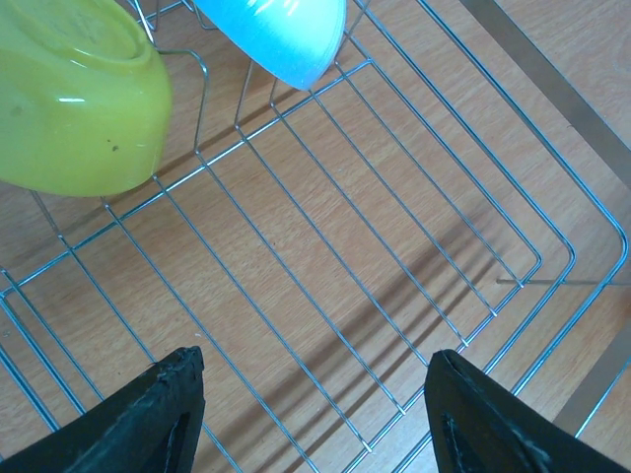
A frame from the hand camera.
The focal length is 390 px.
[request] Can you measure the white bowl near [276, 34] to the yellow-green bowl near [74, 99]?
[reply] 96 mm
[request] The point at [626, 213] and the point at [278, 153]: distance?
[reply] 308 mm
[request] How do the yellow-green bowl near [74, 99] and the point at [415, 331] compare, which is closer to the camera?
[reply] the yellow-green bowl near [74, 99]
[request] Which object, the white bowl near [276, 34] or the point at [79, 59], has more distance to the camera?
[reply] the white bowl near [276, 34]
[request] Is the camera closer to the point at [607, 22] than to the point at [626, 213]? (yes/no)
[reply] no
